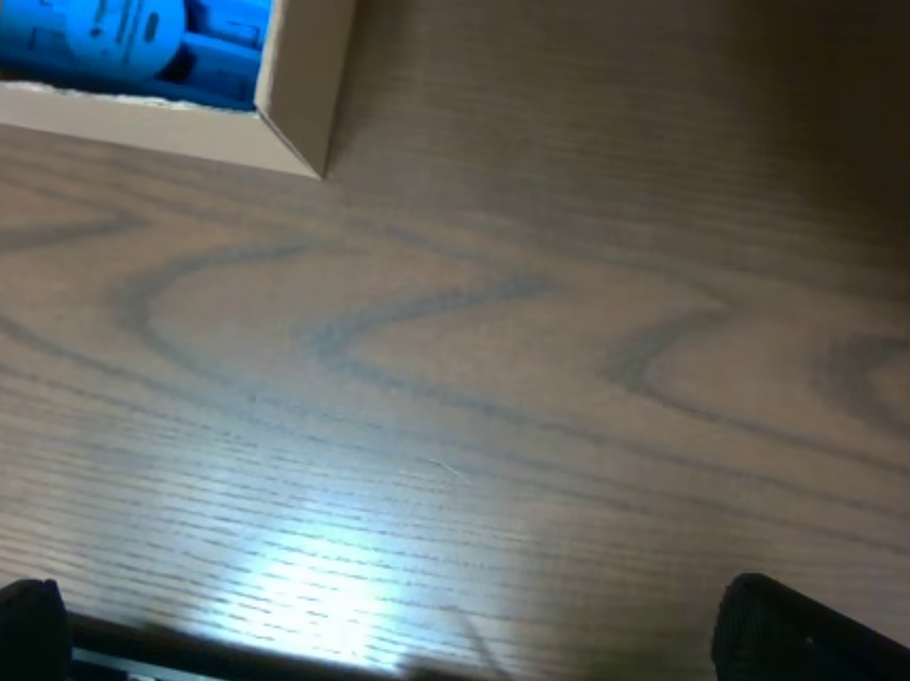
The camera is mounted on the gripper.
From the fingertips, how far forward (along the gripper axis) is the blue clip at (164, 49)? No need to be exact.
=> 0.25 m
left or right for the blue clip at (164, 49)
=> left
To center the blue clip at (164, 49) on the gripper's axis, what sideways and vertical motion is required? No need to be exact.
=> left: 0.10 m / up: 0.08 m
